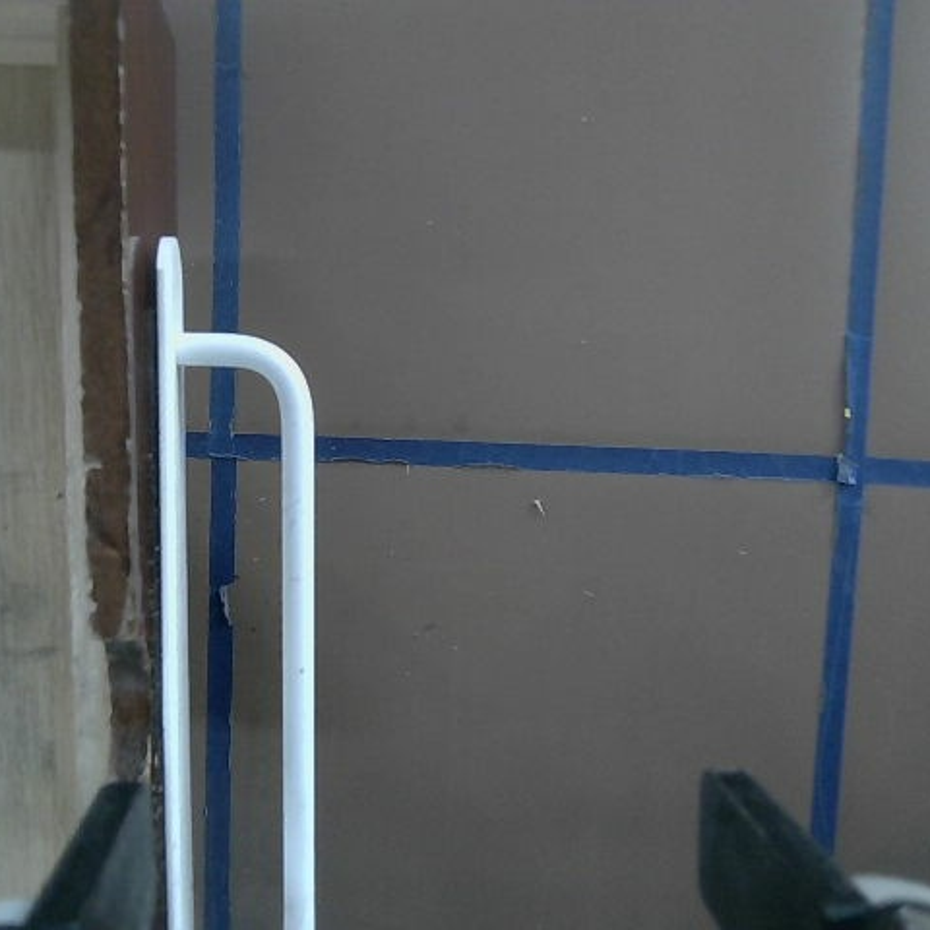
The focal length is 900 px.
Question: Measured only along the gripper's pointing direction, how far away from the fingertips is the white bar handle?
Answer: 4.2 cm

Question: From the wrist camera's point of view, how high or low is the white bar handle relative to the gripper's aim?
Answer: up by 7.9 cm

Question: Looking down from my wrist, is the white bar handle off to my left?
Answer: yes

